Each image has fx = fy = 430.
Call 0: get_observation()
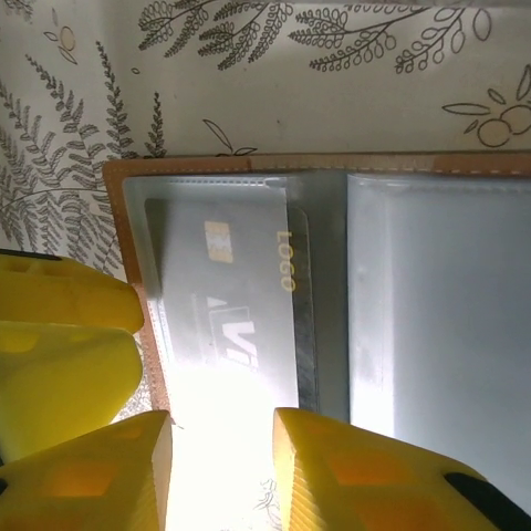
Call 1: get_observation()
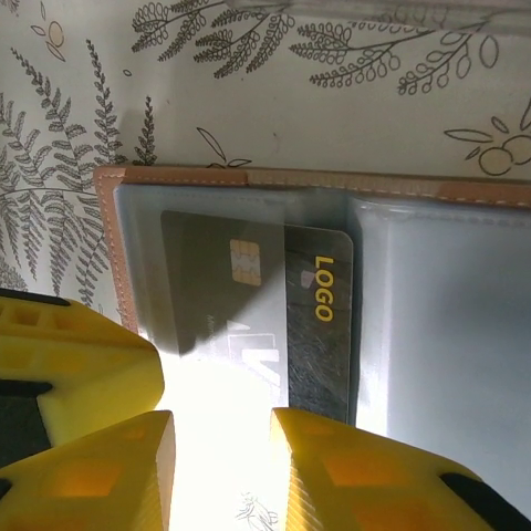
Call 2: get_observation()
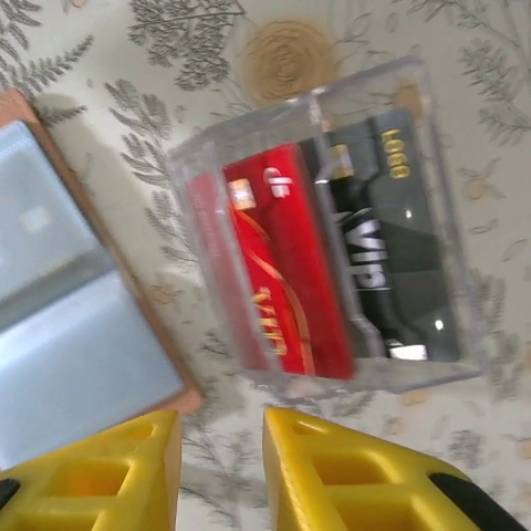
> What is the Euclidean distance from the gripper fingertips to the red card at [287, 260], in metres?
0.077 m.
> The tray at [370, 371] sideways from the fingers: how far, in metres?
Right: 0.052 m.
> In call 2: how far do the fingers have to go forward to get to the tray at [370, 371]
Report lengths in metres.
0.050 m.
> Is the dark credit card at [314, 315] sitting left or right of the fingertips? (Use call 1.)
Right.
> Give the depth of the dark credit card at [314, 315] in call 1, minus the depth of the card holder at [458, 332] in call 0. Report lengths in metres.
0.021 m.
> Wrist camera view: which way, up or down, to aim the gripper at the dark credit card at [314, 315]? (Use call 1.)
Up.
